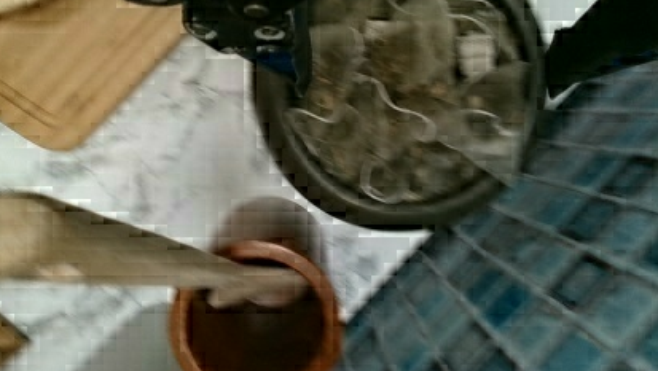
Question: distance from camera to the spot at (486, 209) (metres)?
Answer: 0.384m

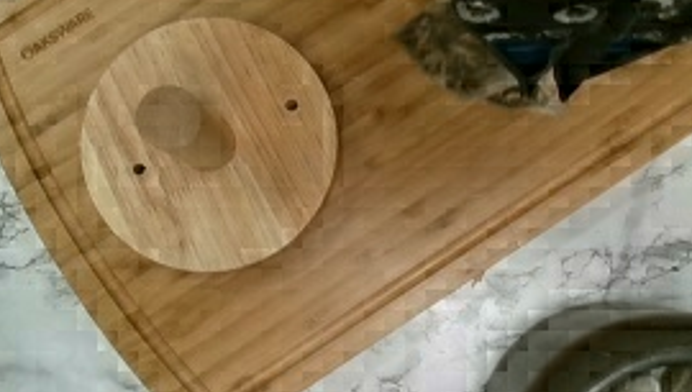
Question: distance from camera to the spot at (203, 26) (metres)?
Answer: 0.455m

